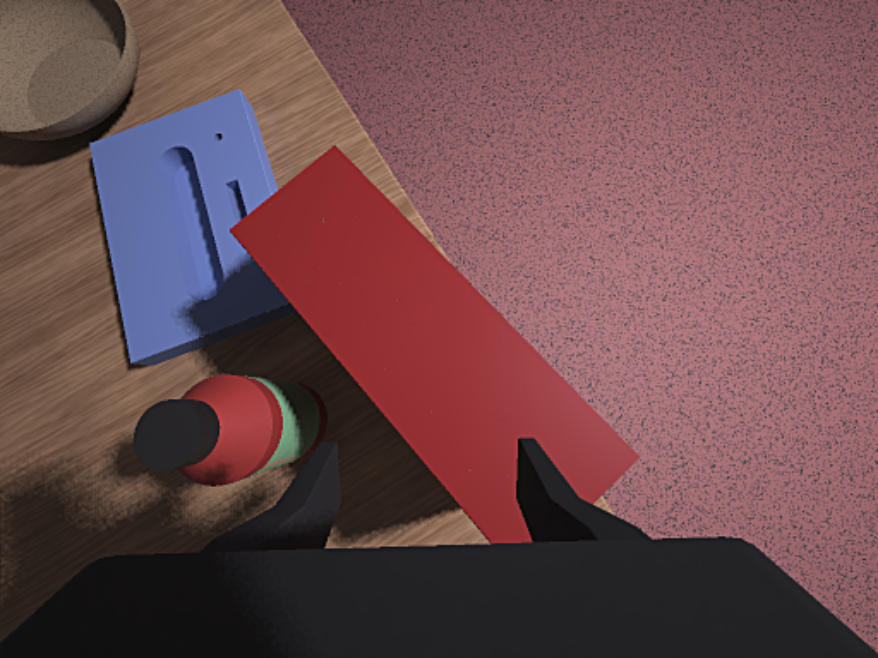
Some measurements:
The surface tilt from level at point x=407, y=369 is 0 degrees.
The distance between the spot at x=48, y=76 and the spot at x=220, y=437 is 41.8 cm.
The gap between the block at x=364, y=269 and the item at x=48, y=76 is 23.6 cm.
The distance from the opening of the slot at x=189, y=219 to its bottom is 1.8 cm.
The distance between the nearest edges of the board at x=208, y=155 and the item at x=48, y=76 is 1.1 cm.
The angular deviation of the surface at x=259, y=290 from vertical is 90 degrees.
